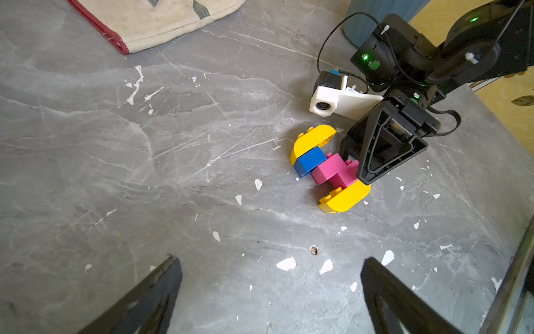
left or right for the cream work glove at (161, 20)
left
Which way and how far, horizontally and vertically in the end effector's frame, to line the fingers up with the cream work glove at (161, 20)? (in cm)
15.8 to the left and 13.8 up
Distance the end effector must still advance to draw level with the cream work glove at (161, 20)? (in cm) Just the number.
27.2
